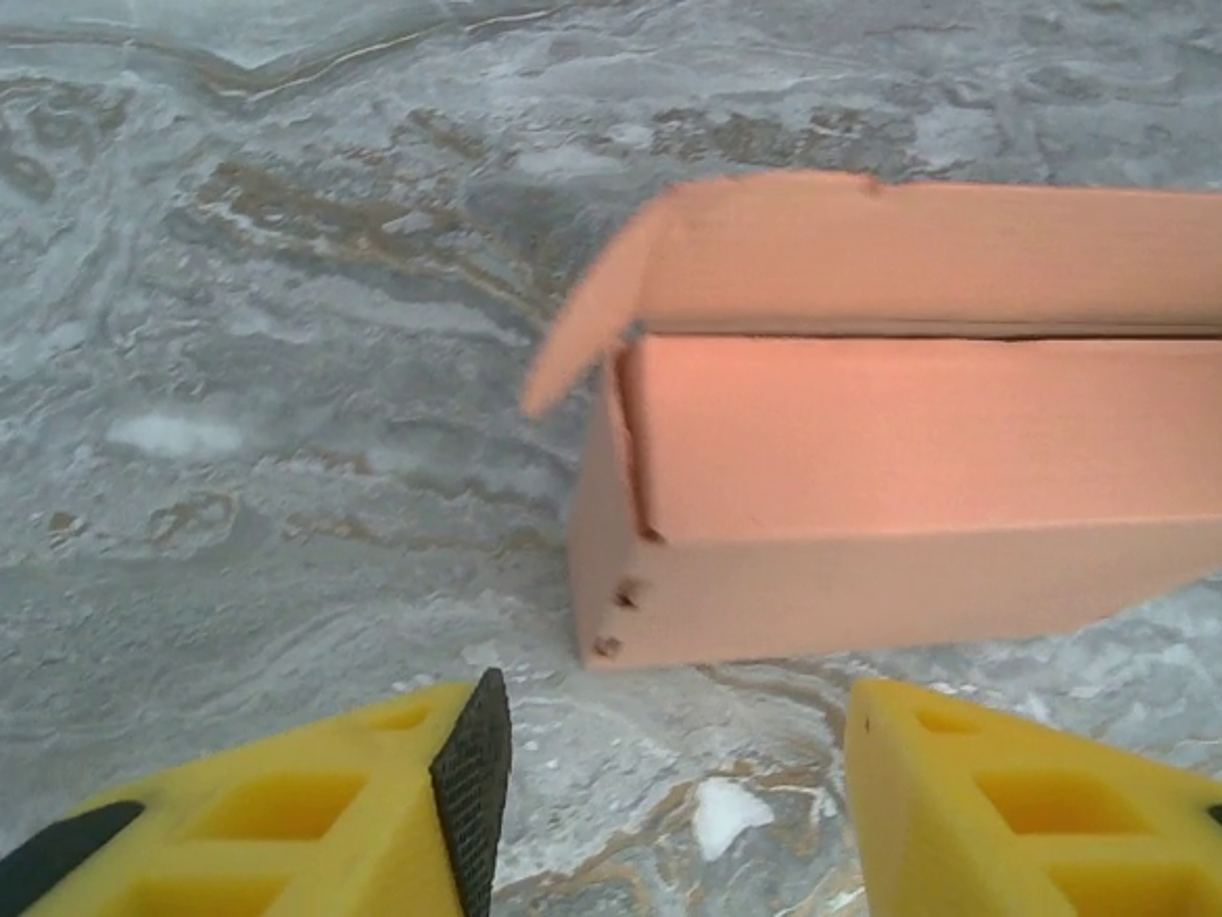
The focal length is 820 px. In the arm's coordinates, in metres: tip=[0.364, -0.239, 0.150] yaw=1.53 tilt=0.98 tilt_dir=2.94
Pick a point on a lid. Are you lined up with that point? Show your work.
Lid: at (767, 253)
Going straight down, the gripper lands at: (545, 804)
Gap right in the image: about 0.019 m
Gap up in the image: about 0.079 m
Image right, in the arm's axes = (cos(yaw), sin(yaw)) = (cos(1.53), sin(1.53)) = (0.041, 0.999)
Image up, in the arm's axes = (-sin(yaw), cos(yaw)) = (-0.999, 0.041)
Move = gap right * image right + gap up * image up = 0.019 * (0.041, 0.999) + 0.079 * (-0.999, 0.041) = (-0.078, 0.022) m
New position = tip + move = (0.364, -0.239) + (-0.078, 0.022) = (0.286, -0.217) m
Distance to move = sqrt((-0.078)^2 + 0.022^2) = 0.081 m
Lined up (within 0.02 m)? 0.081 >= 0.02, so no
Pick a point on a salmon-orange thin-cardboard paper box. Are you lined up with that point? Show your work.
Salmon-orange thin-cardboard paper box: at (911, 414)
Going straight down, the gripper lands at: (545, 804)
Gap right in the image: about 0.052 m
Gap up in the image: about 0.060 m
Image right, in the arm's axes = (cos(yaw), sin(yaw)) = (cos(1.53), sin(1.53)) = (0.041, 0.999)
Image up, in the arm's axes = (-sin(yaw), cos(yaw)) = (-0.999, 0.041)
Move = gap right * image right + gap up * image up = 0.052 * (0.041, 0.999) + 0.060 * (-0.999, 0.041) = (-0.058, 0.054) m
New position = tip + move = (0.364, -0.239) + (-0.058, 0.054) = (0.306, -0.185) m
Distance to move = sqrt((-0.058)^2 + 0.054^2) = 0.079 m
Lined up (within 0.02 m)? 0.079 >= 0.02, so no
